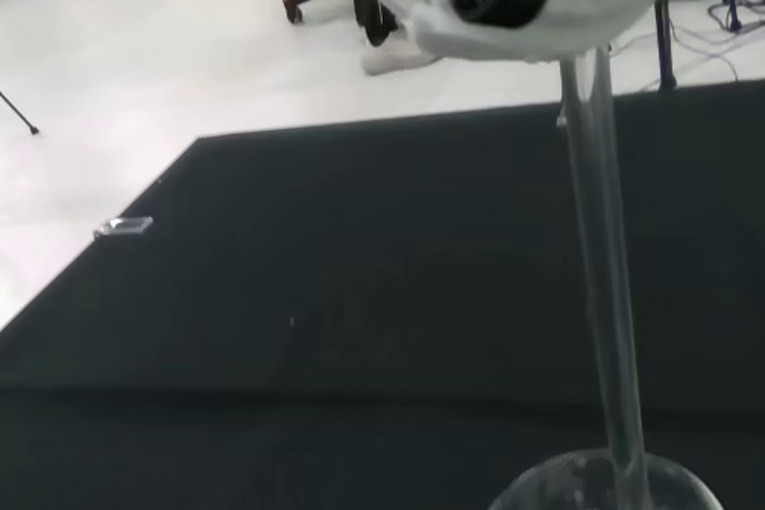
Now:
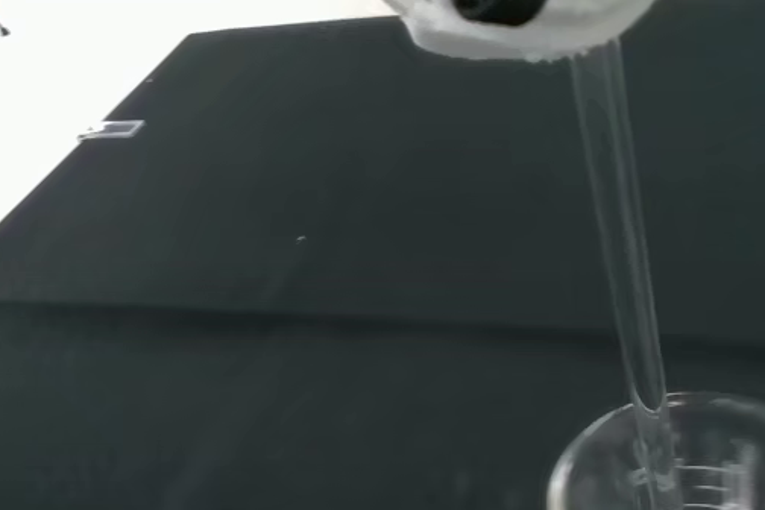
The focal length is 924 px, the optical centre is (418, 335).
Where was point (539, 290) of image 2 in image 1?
[508, 365]
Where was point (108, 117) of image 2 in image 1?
[121, 215]
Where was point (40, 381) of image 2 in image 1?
[50, 460]
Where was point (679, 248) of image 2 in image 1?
[636, 323]
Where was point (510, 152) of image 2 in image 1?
[486, 239]
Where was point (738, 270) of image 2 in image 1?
[688, 343]
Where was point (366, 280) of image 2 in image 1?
[351, 359]
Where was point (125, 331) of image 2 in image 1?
[129, 412]
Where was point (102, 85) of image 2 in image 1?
[127, 181]
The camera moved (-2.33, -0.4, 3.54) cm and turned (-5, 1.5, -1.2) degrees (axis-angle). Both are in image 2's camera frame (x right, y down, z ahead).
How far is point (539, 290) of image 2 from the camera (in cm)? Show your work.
Same point in image 1: (508, 365)
Lens distortion: small
Corrected for the turn = (508, 365) rotated by (5, -1.5, 1.2) degrees = (484, 286)
Disparity in x = 484 - 539 = -55 px
Pixels from centre = 484 - 418 = 66 px
Depth = (focal length × move right - pixels from centre × move ahead) / disparity = (924 × (-2.33) - 66 × 3.54) / (-55) = (-2152.92 - 233.64) / (-55) = -2386.56 / (-55) = 43.4 cm
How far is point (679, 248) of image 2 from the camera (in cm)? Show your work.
Same point in image 1: (636, 323)
Lens distortion: small
Corrected for the turn = (636, 323) rotated by (5, -1.5, 1.2) degrees = (613, 247)
Disparity in x = 613 - 679 = -66 px
Pixels from centre = 613 - 418 = 195 px
Depth = (focal length × move right - pixels from centre × move ahead) / disparity = (924 × (-2.33) - 195 × 3.54) / (-66) = (-2152.92 - 690.3) / (-66) = -2843.22 / (-66) = 43.1 cm
